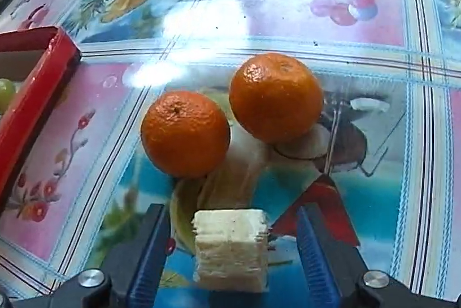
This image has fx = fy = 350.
**Facing the camera, which way do I nudge the orange @ column 274, row 92 so it gets nearer the grape @ column 1, row 92, my right or left?**
right

**Advising a photographer using on-camera flash on two matching objects: which risks being overexposed, the orange @ column 274, row 92 or the grape @ column 1, row 92?**
the orange

**Suppose something hits the grape @ column 1, row 92 on the side next to the orange @ column 274, row 92. Does the grape @ column 1, row 92 move left or right in the image?**
left

**Would it be a mistake to say the orange @ column 274, row 92 is farther from the camera than the grape @ column 1, row 92?**
yes

